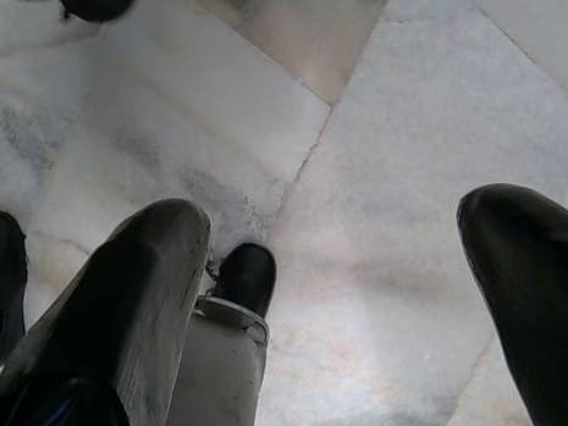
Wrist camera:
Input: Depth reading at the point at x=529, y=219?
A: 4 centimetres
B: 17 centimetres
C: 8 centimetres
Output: C: 8 centimetres
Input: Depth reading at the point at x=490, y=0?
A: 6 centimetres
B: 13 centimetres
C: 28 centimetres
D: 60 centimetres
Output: D: 60 centimetres
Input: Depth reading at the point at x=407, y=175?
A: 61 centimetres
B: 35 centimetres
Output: A: 61 centimetres
